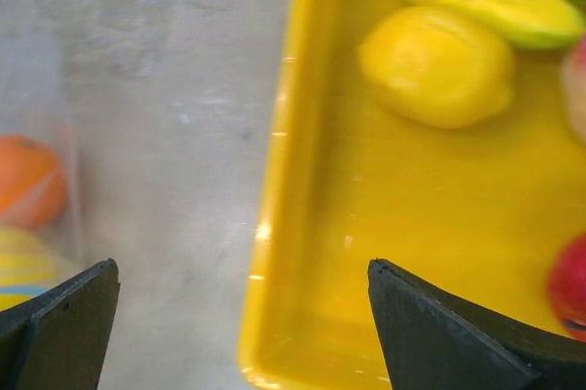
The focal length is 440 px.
physical length of the food at <435, 62> - 0.086 m
camera depth of the yellow tray - 0.274 m
depth reading for the food at <435, 62> - 0.231 m
